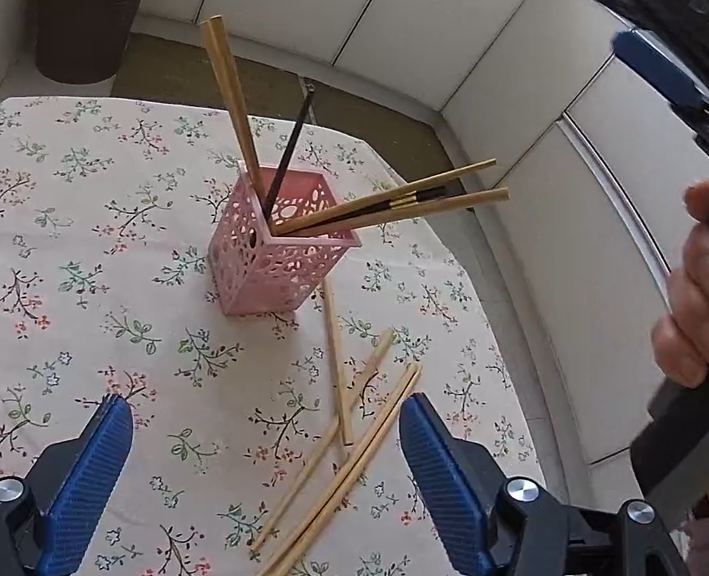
<question>how far away is point 61,470 from the camera in this shot
Report lengths in millimetres. Digits only.</question>
<answer>70</answer>
<question>Is point 523,86 further away from the camera than point 533,522?</question>
<answer>Yes.</answer>
<question>Give an estimate of the distance between point 533,522 and point 61,470. Report lengths in millimetres. Digits only.</question>
<answer>94</answer>
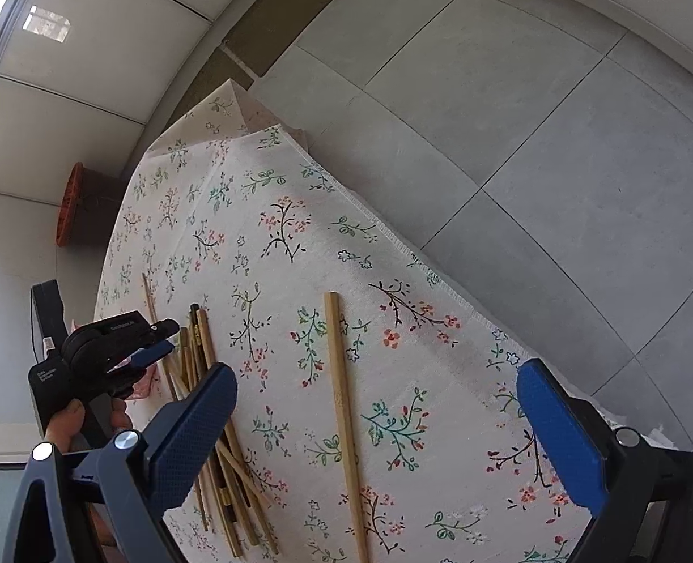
<question>how far away is point 137,238 from the camera in this shot
Report lengths in millimetres. Digits only.</question>
<answer>416</answer>
<question>Is point 504,200 further away from the camera than point 500,546?</question>
<answer>Yes.</answer>
<question>Give an estimate of the distance between point 468,120 and point 500,546. Report lengths in millimetres. Digits only.</question>
<answer>495</answer>
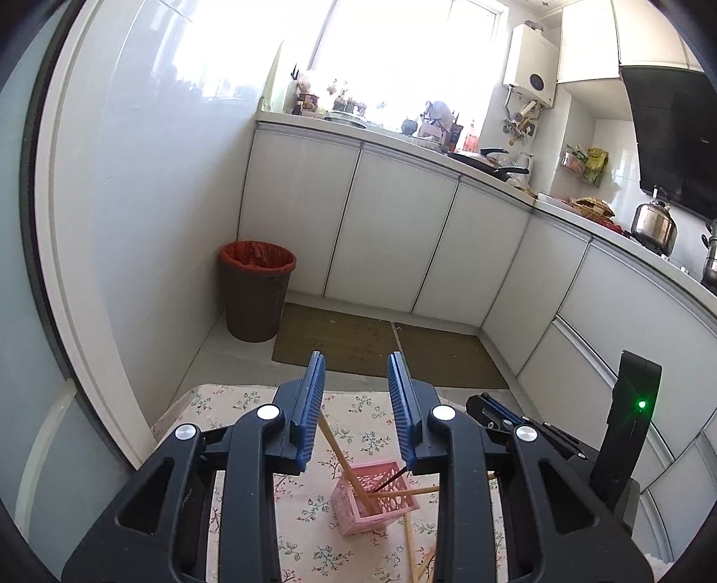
<question>how far away is point 285,324 from the camera in this shot
Report lengths in millimetres. Digits only.</question>
<answer>1072</answer>
<question>Is point 377,367 further away from the camera than point 536,487?</question>
<answer>Yes.</answer>
<question>Give an estimate of the distance between point 245,430 and point 282,504. Report lengths in millimetres. Digits only.</question>
<answer>334</answer>
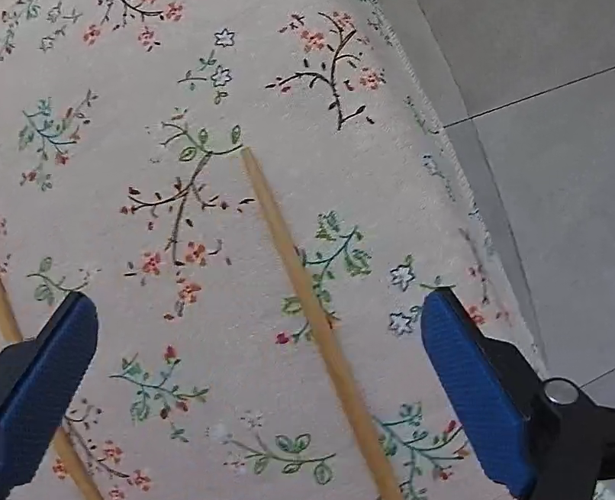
<question>how far away is point 509,69 from the camera in this shot
Report lengths in millimetres. Digits only.</question>
<answer>427</answer>
<question>Is point 397,85 further away from the camera than point 545,487?</question>
<answer>Yes.</answer>
<question>Give an estimate of the distance between point 283,33 and point 211,443. Report lengths in millimetres. Digits only.</question>
<answer>177</answer>
